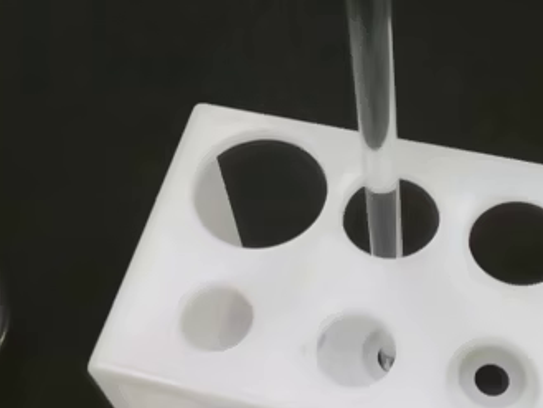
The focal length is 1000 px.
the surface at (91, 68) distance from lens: 37 centimeters
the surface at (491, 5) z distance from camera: 36 centimeters
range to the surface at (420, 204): 23 centimeters
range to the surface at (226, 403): 21 centimeters
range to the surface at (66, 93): 36 centimeters
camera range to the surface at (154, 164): 34 centimeters
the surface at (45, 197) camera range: 34 centimeters
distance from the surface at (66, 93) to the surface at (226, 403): 19 centimeters
